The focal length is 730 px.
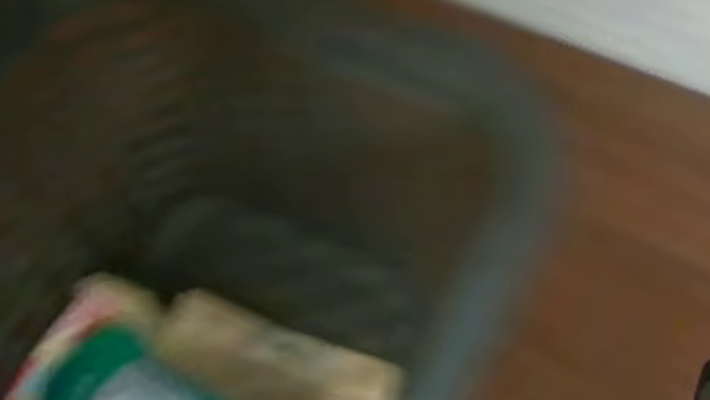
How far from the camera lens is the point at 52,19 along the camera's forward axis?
1.239ft

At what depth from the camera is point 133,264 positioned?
0.543 meters

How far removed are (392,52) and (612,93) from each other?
1.196 ft

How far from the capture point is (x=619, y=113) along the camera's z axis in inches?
24.43

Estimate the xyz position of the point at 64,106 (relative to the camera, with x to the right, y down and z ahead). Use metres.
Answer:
(-0.171, -0.055, 0.422)

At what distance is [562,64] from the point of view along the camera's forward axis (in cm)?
64.8

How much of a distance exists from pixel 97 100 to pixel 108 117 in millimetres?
19

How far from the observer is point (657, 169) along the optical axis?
0.595 meters

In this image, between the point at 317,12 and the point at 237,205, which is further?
the point at 237,205

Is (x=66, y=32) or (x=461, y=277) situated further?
(x=66, y=32)

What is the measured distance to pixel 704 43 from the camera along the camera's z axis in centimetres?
58.5

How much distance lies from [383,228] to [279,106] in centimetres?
11.2

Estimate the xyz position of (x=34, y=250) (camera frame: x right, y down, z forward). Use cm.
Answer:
(-20.0, 3.1, 45.4)

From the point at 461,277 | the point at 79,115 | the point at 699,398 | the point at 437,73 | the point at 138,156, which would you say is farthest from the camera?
the point at 138,156

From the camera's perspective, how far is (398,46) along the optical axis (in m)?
0.326

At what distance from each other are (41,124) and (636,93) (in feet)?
1.565

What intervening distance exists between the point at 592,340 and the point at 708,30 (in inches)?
10.23

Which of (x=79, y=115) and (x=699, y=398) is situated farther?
(x=79, y=115)

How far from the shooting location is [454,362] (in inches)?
10.54

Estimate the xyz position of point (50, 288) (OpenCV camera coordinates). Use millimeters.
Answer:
(-201, 58, 481)

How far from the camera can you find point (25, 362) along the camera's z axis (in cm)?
48.9

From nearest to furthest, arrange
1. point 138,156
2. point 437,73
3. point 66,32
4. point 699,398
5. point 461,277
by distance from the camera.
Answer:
1. point 699,398
2. point 461,277
3. point 437,73
4. point 66,32
5. point 138,156

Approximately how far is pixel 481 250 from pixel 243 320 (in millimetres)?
268
